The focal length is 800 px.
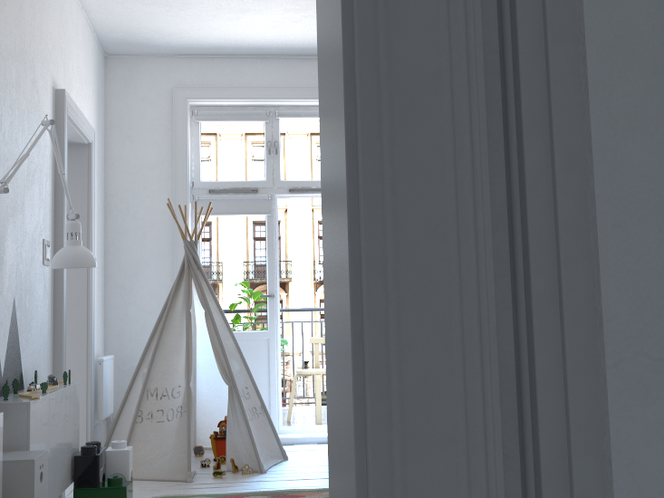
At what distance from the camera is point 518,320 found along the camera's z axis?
70cm

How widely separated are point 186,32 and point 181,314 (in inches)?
78.2

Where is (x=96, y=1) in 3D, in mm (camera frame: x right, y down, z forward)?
(-1479, -1556, 4970)

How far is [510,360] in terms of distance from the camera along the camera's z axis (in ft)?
2.35

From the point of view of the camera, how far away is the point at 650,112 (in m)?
0.68

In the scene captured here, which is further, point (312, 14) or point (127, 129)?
point (127, 129)

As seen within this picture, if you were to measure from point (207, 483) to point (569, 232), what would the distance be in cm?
416

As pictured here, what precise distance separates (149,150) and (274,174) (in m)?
0.96

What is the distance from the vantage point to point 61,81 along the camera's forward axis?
4.40 metres

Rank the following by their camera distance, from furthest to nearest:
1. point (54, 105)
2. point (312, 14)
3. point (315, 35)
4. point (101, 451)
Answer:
point (315, 35), point (312, 14), point (54, 105), point (101, 451)

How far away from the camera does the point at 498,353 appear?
715 millimetres

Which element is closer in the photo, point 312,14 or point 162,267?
point 312,14

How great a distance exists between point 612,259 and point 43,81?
3.80m

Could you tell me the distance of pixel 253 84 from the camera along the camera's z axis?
608 cm

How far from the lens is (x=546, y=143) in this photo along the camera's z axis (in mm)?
694

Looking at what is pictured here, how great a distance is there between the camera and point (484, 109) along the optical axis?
67cm

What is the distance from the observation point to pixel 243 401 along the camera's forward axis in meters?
5.09

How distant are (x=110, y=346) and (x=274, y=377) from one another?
4.02 ft

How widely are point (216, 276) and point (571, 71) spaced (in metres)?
5.48

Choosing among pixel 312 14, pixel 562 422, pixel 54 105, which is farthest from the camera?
pixel 312 14

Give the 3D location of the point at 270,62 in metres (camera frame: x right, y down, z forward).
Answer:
(-0.47, -1.43, 6.11)

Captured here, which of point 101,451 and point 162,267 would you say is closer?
point 101,451

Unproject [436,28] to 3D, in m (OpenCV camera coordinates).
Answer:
(0.09, -0.19, 0.68)
